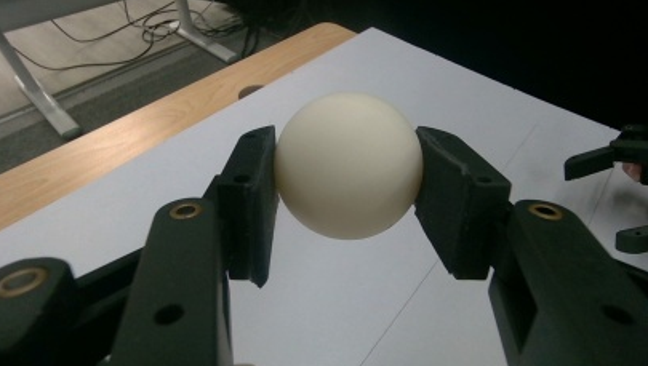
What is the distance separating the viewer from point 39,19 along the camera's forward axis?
4.352 ft

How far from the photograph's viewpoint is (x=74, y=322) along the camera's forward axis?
6.2 centimetres

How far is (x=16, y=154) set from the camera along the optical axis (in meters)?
1.24

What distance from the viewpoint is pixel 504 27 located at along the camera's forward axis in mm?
1057

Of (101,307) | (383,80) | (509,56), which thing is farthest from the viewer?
(509,56)

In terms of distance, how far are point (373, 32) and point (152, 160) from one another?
409 millimetres

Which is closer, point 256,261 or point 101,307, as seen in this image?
point 101,307

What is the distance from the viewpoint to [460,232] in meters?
0.09

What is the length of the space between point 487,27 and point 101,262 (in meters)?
1.22

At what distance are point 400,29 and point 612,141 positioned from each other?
1.22 metres

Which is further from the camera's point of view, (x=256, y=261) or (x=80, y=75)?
(x=80, y=75)

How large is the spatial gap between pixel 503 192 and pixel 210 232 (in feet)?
0.22

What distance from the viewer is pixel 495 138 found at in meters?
0.42

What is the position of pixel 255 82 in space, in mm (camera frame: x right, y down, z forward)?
(-101, -147, 505)

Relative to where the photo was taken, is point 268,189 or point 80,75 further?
point 80,75

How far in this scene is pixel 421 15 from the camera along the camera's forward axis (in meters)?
1.29

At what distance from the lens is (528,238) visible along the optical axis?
2.70 inches

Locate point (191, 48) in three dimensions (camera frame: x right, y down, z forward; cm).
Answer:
(-70.6, -71.4, 182.9)

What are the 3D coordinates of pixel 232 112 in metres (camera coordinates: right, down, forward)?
(-0.112, -0.086, 0.424)

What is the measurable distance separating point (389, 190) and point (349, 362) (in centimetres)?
19.1

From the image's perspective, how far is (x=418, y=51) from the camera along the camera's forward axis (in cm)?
54.1

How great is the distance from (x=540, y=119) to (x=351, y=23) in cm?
129.0

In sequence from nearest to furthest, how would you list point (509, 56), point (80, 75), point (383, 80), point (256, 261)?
point (256, 261)
point (383, 80)
point (509, 56)
point (80, 75)
